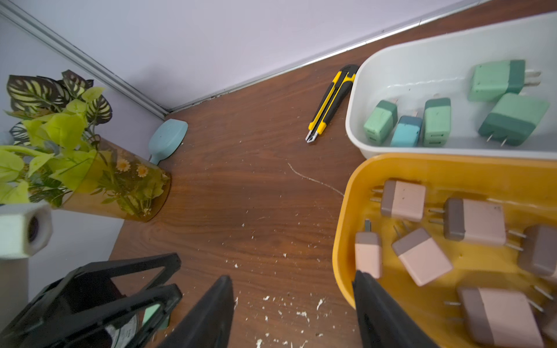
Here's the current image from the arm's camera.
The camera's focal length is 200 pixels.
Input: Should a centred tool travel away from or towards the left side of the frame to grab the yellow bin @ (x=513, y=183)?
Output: Away from
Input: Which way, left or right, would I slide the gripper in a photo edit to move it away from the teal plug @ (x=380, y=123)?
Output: Left
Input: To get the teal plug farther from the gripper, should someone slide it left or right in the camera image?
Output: Right
